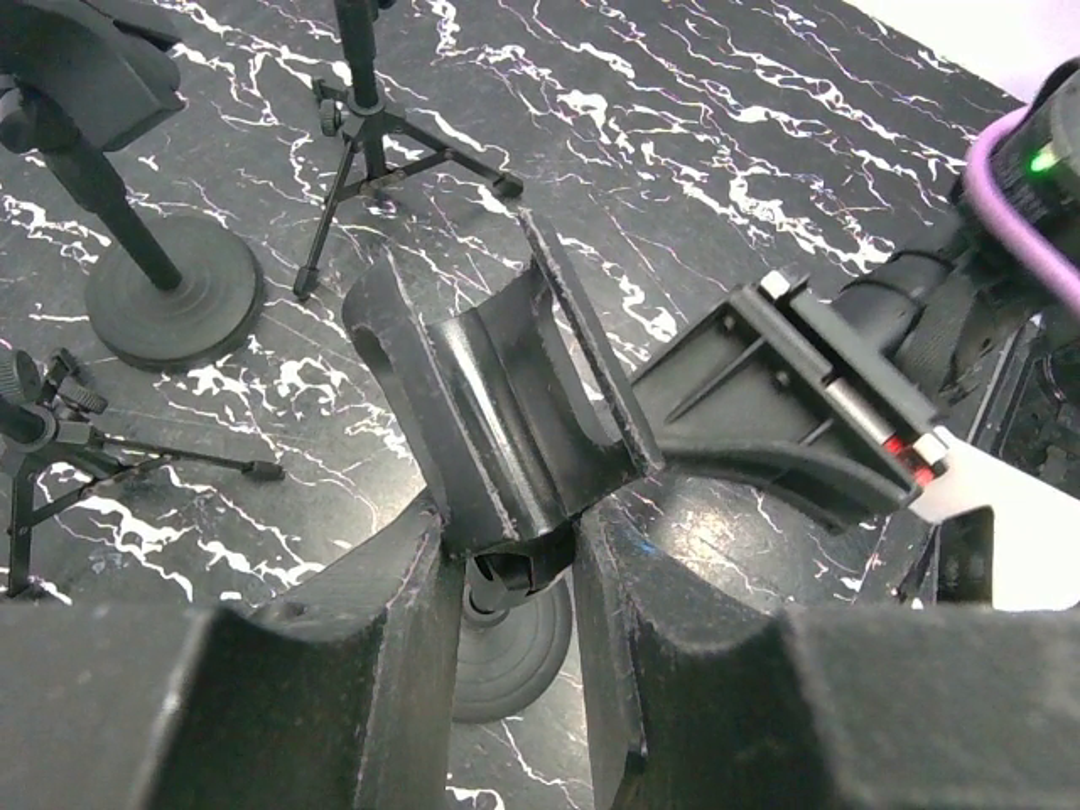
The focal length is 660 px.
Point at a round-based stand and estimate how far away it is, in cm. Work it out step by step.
Pixel: (178, 329)
Opposite edges: (105, 343), (247, 248)
Size in the image = √((247 − 105)² + (343 − 248)²) = 171 px
Actual size ≈ 10.6 cm
Depth = focal length × actual size / size in the image = 660 × 10.6 / 171 = 40.9 cm
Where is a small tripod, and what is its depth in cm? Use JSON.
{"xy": [46, 429], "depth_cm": 30.5}
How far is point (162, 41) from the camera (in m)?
0.277
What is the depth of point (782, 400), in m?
0.240
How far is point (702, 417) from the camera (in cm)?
24.7
